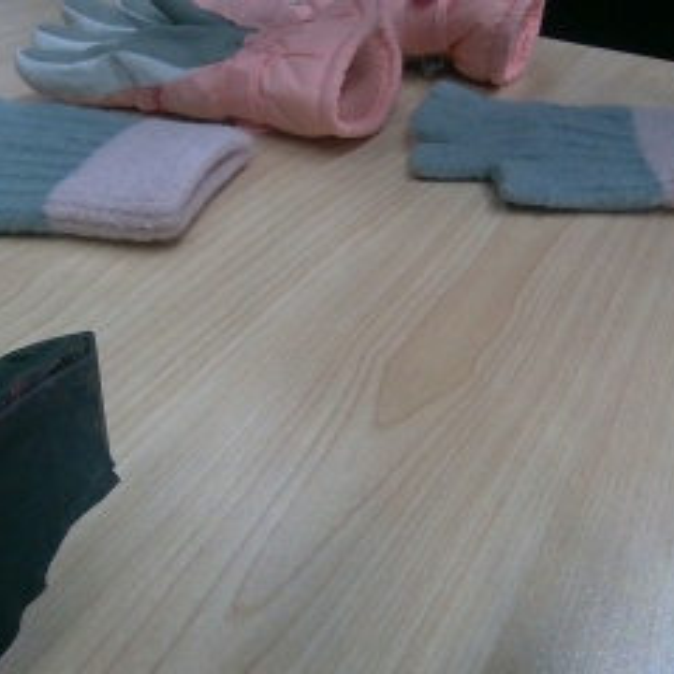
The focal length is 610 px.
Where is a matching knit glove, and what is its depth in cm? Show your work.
Location: (150, 54)
Endpoints: (18, 68), (400, 68)
Size in the image = 400 - 18 = 382 px
Actual size: about 18.7 cm
Distance from the camera = focal length * actual size / size in the image = 610 * 18.7 / 382 = 29.9 cm
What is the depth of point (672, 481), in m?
0.149
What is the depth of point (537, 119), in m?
0.291
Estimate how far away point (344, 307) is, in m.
0.198
